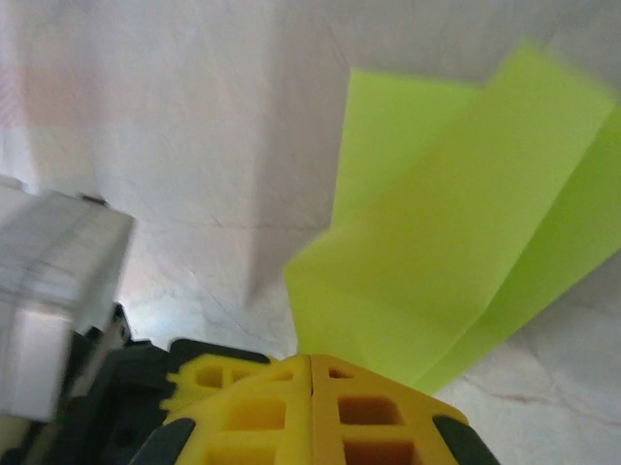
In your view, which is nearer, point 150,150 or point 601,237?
point 601,237

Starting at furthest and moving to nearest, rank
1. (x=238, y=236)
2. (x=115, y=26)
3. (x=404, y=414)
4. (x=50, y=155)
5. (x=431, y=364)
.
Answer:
(x=50, y=155), (x=115, y=26), (x=238, y=236), (x=431, y=364), (x=404, y=414)

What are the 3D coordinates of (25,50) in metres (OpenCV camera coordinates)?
(-0.213, -0.139, 0.286)

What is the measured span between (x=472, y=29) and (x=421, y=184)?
37 millimetres

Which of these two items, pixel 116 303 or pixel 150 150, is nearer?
pixel 116 303

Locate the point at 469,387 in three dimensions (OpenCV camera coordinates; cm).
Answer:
(4.6, 4.3, 10.7)

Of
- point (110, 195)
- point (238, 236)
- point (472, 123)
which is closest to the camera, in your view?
point (472, 123)

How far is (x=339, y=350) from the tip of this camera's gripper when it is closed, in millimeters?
46

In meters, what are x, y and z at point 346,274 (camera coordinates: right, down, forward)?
(0.013, 0.013, 0.125)

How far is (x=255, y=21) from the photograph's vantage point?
5.00 inches

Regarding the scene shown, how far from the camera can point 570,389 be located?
0.09m

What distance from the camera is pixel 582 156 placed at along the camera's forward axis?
0.07 meters

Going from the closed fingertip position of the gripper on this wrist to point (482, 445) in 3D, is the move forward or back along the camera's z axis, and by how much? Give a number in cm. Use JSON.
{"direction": "back", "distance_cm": 3.7}

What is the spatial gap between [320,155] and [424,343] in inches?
2.59

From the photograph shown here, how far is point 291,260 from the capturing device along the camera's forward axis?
0.14 m

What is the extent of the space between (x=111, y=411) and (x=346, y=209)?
98 mm

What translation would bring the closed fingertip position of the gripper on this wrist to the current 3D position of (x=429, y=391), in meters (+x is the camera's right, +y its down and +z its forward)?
(0.036, 0.013, 0.022)

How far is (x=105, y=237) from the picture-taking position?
101 millimetres

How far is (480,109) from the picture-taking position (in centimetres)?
8.6

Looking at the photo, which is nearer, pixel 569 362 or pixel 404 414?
pixel 404 414

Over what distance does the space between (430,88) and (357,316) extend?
0.238 feet

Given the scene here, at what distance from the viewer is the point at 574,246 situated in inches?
3.18

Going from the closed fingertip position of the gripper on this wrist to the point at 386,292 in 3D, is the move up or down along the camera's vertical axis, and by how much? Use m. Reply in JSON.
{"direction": "up", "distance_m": 0.017}

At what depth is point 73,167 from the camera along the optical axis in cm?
27.8

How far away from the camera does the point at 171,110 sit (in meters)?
0.17

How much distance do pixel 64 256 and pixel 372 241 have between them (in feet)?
0.26

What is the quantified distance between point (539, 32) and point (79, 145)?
0.27 m
